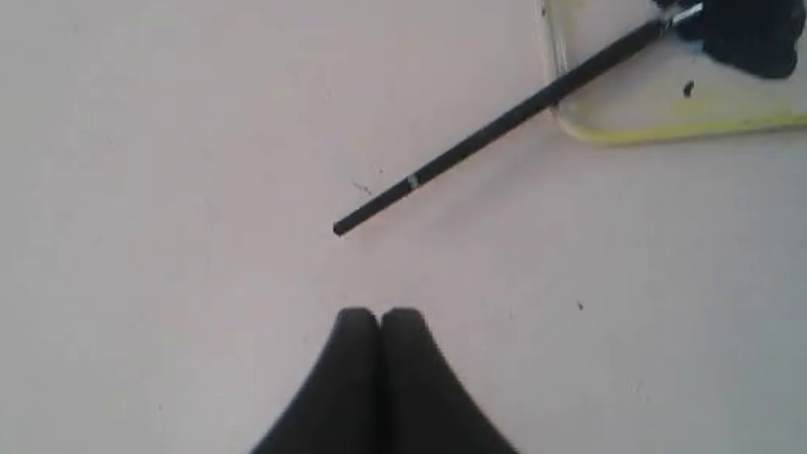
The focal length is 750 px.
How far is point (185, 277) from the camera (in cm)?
48.7
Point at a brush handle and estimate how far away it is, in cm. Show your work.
Location: (644, 35)
Edge pixels: (334, 228), (667, 21)
Size in the image = sqrt((667 - 334)^2 + (228 - 21)^2) = 392 px
Actual size ≈ 25.0 cm
Distance from the camera = focal length * actual size / size in the image = 750 * 25.0 / 392 = 47.8 cm
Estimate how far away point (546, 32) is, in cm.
50.0
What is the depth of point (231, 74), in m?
0.53
